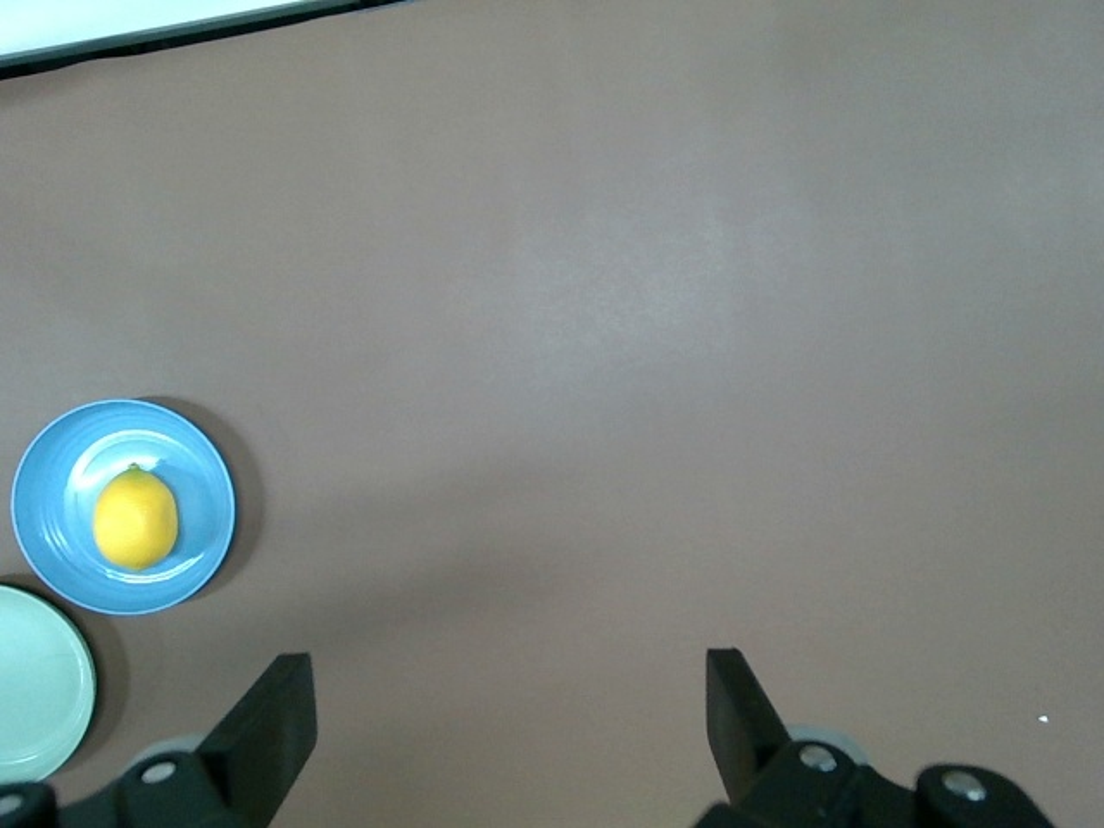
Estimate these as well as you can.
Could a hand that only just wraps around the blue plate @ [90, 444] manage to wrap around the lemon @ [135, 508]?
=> yes
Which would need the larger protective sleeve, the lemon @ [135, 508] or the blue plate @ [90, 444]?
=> the blue plate
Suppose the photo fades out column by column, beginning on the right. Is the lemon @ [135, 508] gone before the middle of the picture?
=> no
